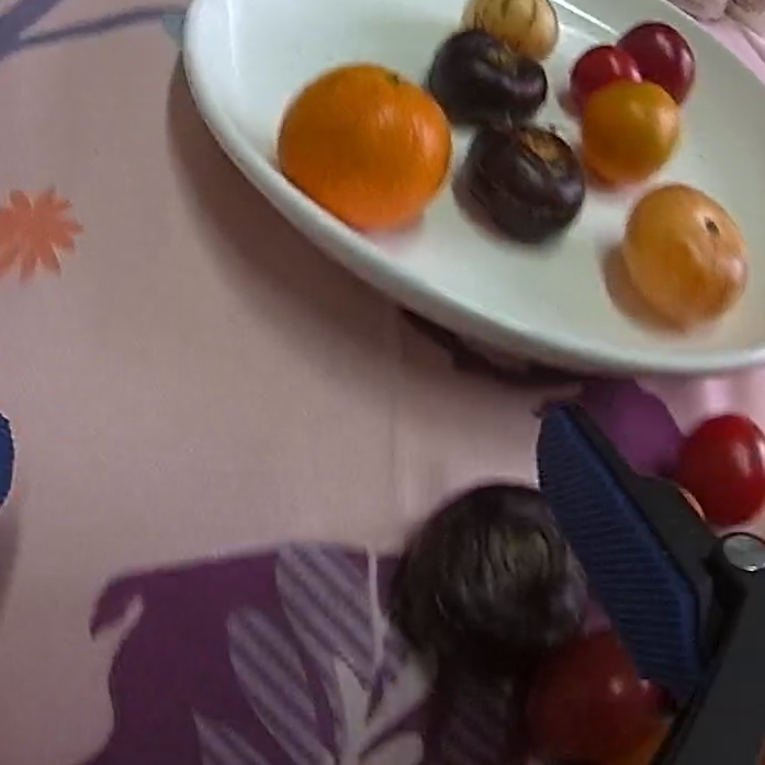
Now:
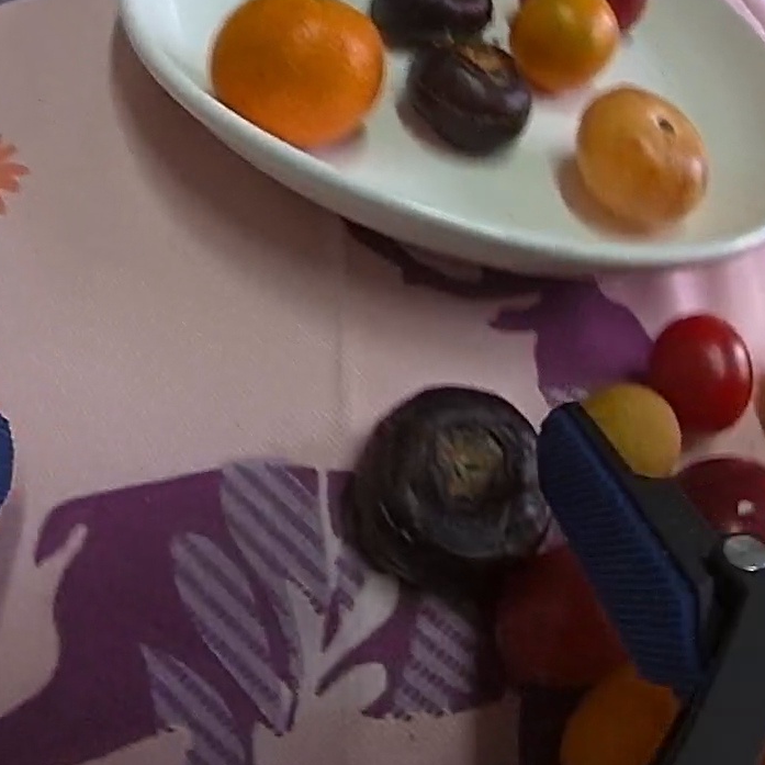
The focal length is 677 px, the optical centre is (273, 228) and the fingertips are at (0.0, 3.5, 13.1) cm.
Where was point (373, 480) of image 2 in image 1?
[428, 571]
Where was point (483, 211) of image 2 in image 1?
[535, 308]
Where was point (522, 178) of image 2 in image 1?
[572, 269]
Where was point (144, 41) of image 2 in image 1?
[206, 100]
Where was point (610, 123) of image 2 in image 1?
[660, 222]
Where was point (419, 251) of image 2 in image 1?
[471, 341]
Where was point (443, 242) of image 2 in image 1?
[497, 338]
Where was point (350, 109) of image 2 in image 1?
[418, 197]
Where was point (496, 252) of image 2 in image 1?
[546, 352]
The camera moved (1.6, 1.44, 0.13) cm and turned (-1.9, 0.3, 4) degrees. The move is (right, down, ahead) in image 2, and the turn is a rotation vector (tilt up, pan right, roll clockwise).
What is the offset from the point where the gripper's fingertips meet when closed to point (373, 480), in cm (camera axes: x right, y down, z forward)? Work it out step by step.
Match in image 1: (428, 571)
Lens distortion: too large to triangulate
Depth ≈ 12.0 cm
Right of the camera ≈ 1.9 cm
Down from the camera ≈ 4.7 cm
From the fingertips = (right, down, depth) − fingertips = (1.9, 4.7, 12.0) − (0.0, 3.5, 13.1) = (1.9, 1.2, -1.1) cm
Would closing now pinch that exact spot? yes
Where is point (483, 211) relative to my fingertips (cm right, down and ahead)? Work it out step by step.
Match in image 1: (535, 308)
Lens distortion: large, but it has little effect on this depth
With the camera's turn undone = (535, 308) rotated by (1.9, -0.3, -4) degrees = (534, 267)
Shift in y = 267 − 211 = 56 px
Pixels from centre = 267 − 228 = 39 px
Depth = (focal length × move down − pixels from centre × move ahead) / shift = (677 × 1.44 − 39 × 0.13) / 56 = (974.88 − 5.07) / 56 = 969.81 / 56 = 17.3 cm
Right of the camera ≈ 5.6 cm
Down from the camera ≈ -0.5 cm
From the fingertips = (right, down, depth) − fingertips = (5.6, -0.5, 17.3) − (0.0, 3.5, 13.1) = (5.6, -4.0, 4.2) cm
Would closing now pinch that exact spot? no
